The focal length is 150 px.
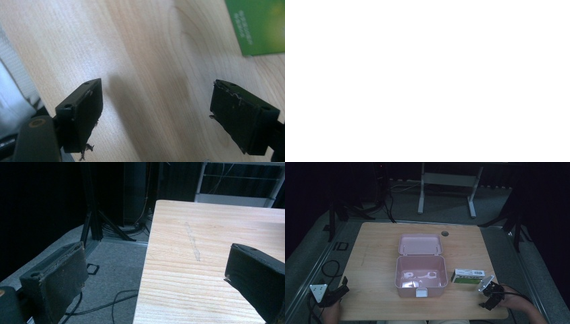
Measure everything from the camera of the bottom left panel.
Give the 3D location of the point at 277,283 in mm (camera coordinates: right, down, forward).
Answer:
(57, 17, 61)

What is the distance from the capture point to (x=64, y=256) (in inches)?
2.84

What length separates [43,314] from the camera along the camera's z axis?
0.060m

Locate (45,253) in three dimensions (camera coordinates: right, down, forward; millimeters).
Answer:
(-554, 63, 832)

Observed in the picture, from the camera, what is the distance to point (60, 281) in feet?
0.219

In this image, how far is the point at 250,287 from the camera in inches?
2.90

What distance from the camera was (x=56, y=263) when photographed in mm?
66

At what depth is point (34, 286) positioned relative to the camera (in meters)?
0.057

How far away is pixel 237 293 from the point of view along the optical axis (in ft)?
0.540

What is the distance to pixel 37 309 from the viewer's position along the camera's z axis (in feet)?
0.196

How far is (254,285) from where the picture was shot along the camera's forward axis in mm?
71
